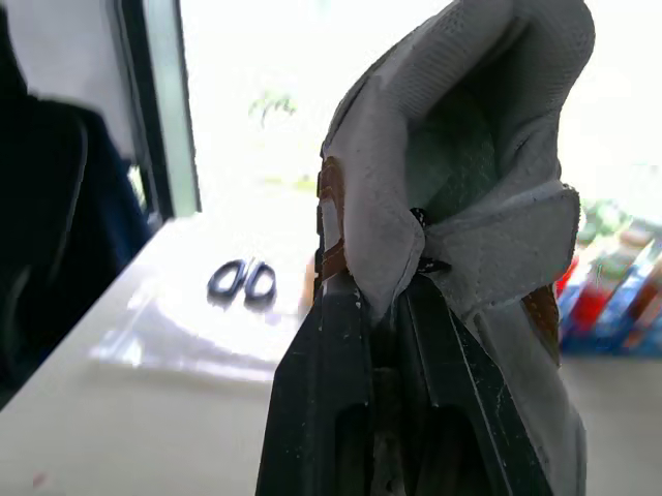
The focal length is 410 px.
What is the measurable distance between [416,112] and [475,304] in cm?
4.3

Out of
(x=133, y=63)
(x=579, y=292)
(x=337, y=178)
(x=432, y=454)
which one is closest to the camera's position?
(x=432, y=454)

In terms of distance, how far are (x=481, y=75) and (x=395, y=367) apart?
0.234ft

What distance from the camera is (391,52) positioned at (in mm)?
84

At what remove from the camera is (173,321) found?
45.1 centimetres

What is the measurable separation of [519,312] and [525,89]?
0.050 metres

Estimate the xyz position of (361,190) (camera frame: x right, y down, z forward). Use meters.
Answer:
(0.005, -0.011, 0.077)

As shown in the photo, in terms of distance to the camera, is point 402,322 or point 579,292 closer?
point 402,322

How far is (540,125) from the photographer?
0.300ft

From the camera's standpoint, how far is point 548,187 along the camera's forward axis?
0.290 ft

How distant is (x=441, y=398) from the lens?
5.8 centimetres

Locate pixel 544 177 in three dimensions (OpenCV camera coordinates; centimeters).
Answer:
(4.6, -1.6, 8.9)

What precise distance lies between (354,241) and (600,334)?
0.496 meters

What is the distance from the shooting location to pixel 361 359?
0.062 metres

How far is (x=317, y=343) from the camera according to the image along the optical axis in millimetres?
68

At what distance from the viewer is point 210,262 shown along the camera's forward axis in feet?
1.814

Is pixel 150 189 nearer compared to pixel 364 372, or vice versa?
pixel 364 372

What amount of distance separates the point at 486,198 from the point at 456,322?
31mm

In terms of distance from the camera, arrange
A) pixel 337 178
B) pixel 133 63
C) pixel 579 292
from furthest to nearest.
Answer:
pixel 133 63, pixel 579 292, pixel 337 178

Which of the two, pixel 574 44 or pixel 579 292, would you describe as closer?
pixel 574 44

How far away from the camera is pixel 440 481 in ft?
0.202

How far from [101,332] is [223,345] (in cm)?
13.5

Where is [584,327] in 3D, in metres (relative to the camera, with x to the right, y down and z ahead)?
(0.285, 0.089, 0.460)
